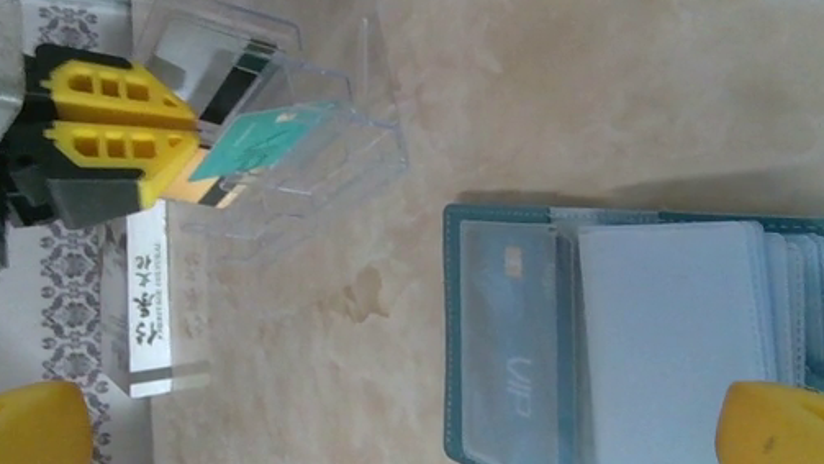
After exchanging the two side halves of this picture, would the left half contain the teal card at pixel (261, 136)? Answer: No
The teal card at pixel (261, 136) sits toward which compass direction, east or west, if this photo was taken with the camera level and looking south? Answer: East
